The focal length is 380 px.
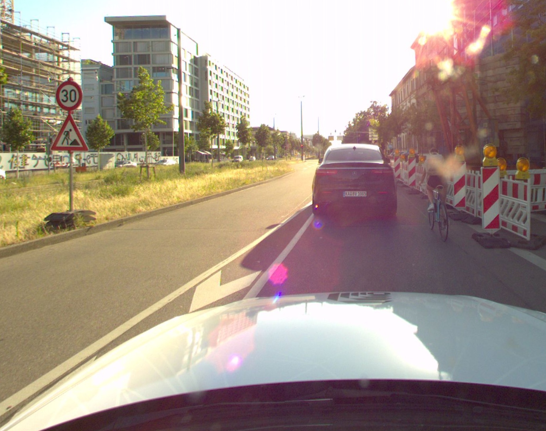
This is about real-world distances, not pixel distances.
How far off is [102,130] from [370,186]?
40348mm

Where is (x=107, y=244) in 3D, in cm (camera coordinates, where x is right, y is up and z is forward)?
(-273, -41, 762)

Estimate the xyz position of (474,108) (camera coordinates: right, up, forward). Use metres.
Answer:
(7.38, 3.75, 12.53)

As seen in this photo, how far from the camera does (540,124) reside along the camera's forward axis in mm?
13883

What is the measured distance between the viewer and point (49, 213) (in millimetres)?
10334

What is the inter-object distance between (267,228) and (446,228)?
348cm

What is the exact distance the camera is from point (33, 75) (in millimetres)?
60998

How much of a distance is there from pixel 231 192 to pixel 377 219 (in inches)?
303

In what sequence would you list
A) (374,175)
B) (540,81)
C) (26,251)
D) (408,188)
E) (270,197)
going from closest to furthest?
1. (26,251)
2. (374,175)
3. (540,81)
4. (270,197)
5. (408,188)

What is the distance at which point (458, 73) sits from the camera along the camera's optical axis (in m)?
11.9

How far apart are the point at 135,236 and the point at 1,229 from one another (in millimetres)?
2445

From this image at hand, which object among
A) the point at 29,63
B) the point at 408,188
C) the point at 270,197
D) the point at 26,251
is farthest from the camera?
the point at 29,63

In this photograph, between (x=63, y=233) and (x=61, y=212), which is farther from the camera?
(x=61, y=212)

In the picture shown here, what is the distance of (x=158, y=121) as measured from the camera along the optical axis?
2173cm

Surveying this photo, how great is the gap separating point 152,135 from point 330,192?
4868 cm

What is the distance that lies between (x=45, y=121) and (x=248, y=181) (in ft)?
194

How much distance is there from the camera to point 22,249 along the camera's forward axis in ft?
23.4

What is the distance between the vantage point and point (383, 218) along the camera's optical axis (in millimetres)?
8446

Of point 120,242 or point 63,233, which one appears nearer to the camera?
point 120,242

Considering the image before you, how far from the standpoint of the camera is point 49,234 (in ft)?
26.1

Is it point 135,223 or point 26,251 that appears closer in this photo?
point 26,251

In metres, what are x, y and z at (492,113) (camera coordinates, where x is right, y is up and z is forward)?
(8.79, 3.91, 13.62)

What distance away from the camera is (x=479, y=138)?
14.4 meters
